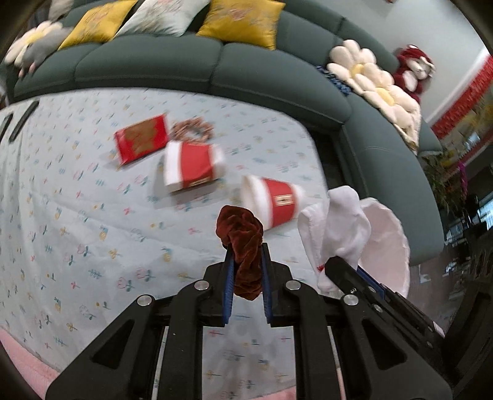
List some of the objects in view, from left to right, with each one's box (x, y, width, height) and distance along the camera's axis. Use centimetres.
- red packet: [115, 114, 53, 51]; 24.6 cm
- red and white paper cup: [164, 141, 62, 51]; 25.4 cm
- beaded bracelet: [172, 117, 41, 25]; 33.1 cm
- red and white paper cup: [240, 175, 65, 55]; 26.0 cm
- white flower cushion: [327, 40, 94, 114]; 94.6 cm

